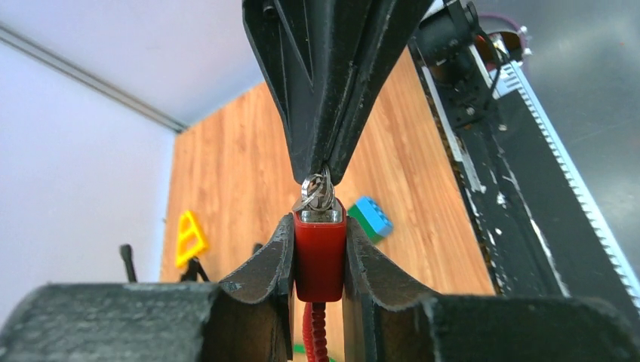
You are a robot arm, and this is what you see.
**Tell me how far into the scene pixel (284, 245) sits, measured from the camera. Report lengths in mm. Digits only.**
104

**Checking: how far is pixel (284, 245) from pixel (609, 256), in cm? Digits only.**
41.4

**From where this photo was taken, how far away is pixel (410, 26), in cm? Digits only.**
10.9

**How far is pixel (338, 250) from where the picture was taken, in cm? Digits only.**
11.1

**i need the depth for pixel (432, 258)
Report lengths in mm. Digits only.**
456

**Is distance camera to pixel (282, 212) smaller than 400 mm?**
No.

